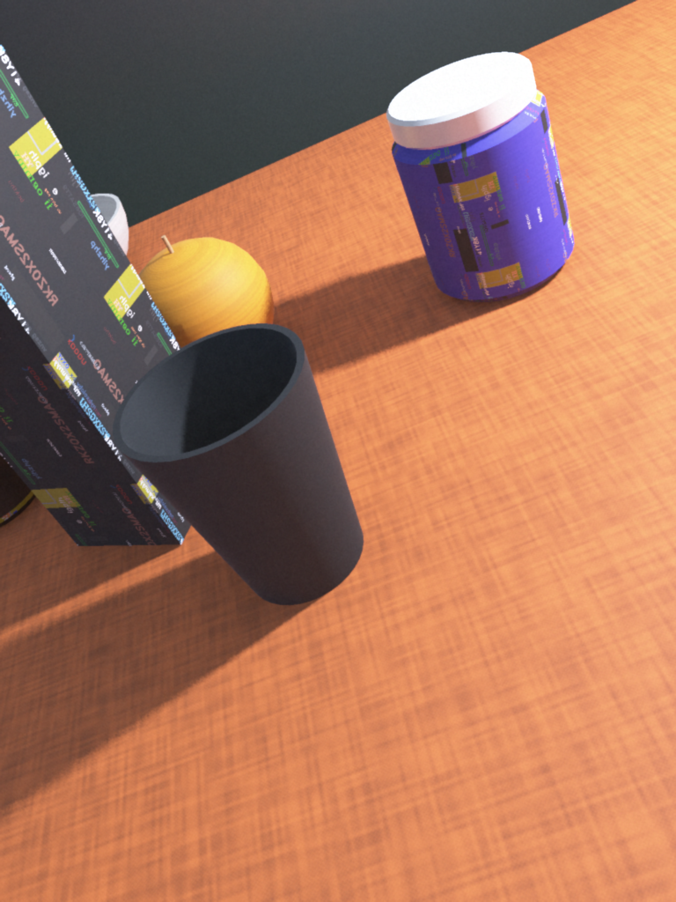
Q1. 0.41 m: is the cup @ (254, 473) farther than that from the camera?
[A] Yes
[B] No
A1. [B]

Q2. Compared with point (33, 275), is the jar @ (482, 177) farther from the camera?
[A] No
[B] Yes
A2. [B]

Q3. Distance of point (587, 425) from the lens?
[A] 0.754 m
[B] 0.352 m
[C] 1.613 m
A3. [B]

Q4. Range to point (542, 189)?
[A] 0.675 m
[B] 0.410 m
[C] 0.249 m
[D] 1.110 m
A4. [B]

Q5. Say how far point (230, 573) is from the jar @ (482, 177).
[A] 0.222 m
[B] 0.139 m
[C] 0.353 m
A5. [A]

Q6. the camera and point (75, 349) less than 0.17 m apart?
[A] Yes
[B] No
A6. [B]

